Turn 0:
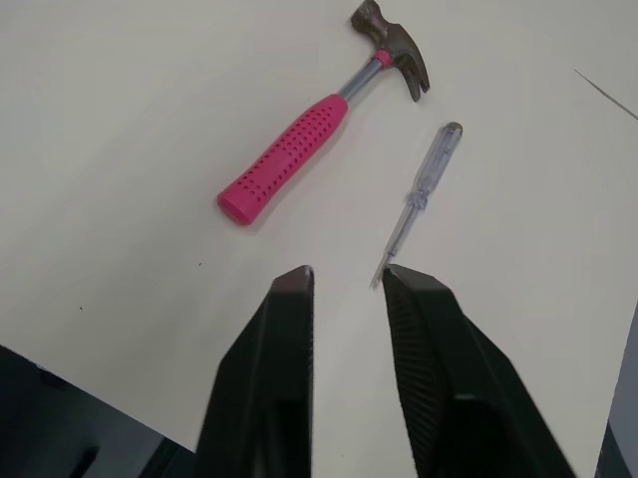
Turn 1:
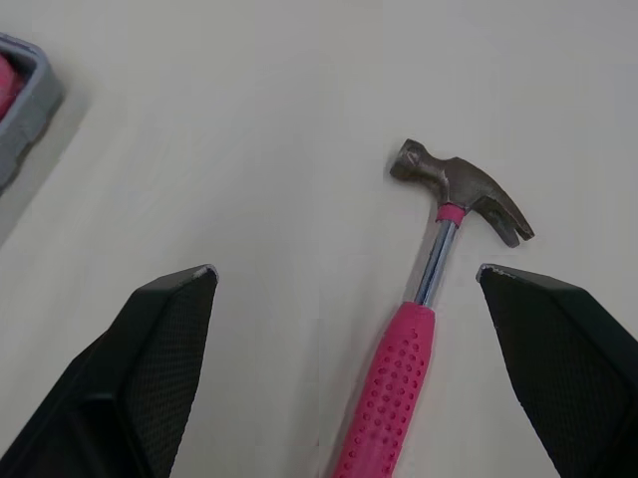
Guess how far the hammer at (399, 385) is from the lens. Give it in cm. It's about 15 cm away.
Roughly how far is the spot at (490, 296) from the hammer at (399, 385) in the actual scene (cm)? Approximately 7 cm.
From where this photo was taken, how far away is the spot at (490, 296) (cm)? About 10 cm from the camera.
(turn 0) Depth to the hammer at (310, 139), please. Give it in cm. Close to 23 cm.
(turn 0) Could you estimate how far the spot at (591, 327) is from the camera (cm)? Roughly 28 cm from the viewpoint.
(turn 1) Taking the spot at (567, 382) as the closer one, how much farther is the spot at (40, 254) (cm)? Roughly 9 cm farther from the camera.
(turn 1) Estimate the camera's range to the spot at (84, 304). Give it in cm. It's about 16 cm away.
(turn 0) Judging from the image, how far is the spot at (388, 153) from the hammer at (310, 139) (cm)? Roughly 6 cm in a straight line.
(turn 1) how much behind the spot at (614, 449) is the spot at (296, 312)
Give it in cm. The spot at (296, 312) sits 11 cm further back.
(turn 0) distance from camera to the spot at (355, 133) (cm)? The spot at (355, 133) sits about 25 cm away.
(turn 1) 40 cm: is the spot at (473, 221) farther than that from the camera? no
